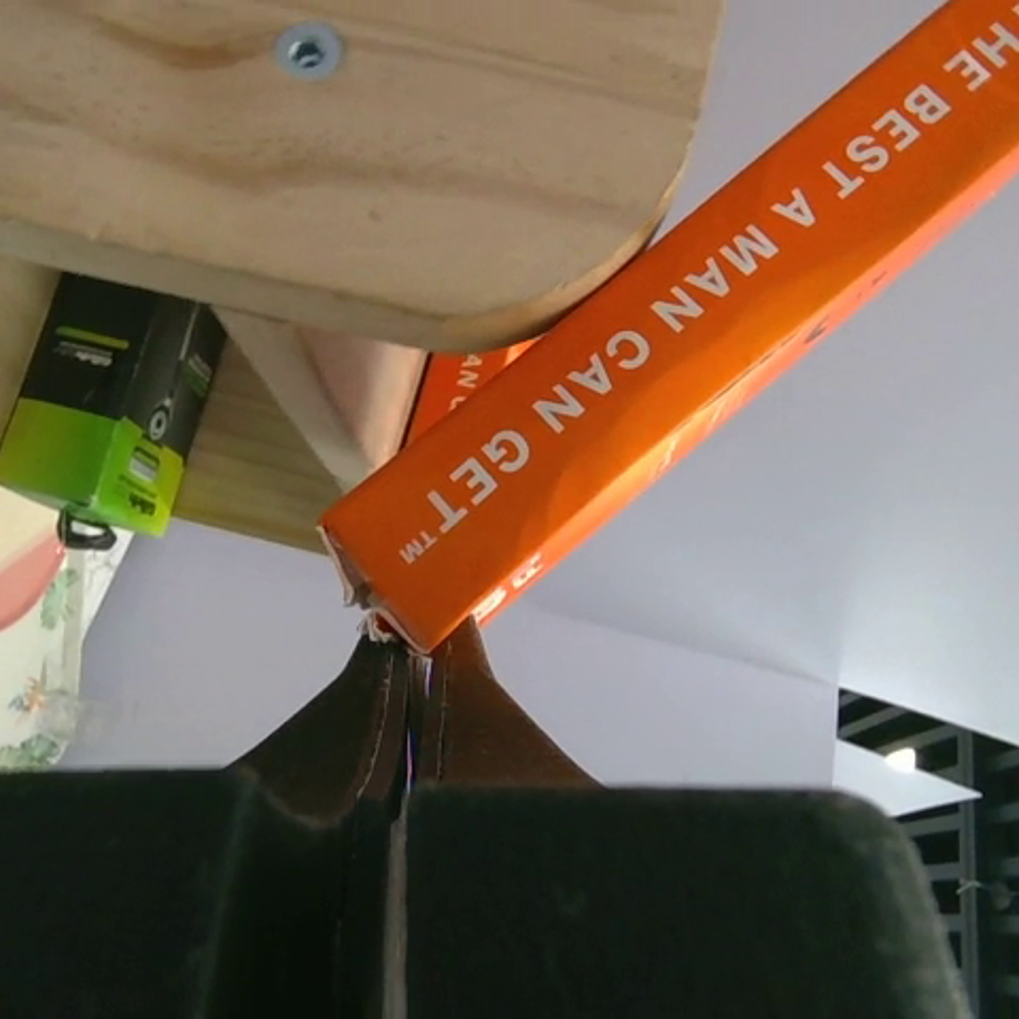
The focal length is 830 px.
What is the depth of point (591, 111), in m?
0.118
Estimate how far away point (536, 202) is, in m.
0.115
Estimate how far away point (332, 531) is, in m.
0.117
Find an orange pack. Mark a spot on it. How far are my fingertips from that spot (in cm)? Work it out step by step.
Where the fingertips would meet: at (428, 624), depth ≈ 14.9 cm
Orange pack: at (455, 525), depth ≈ 11.7 cm
Ahead = object depth - fingertip depth = 11.7 - 14.9 = -3.2 cm
Right of the fingertips ≈ 0.5 cm
Down from the fingertips ≈ -1.8 cm
Distance = √(ahead² + right² + down²) = √((-3.2)² + 0.5² + (-1.8)²) = 3.7 cm
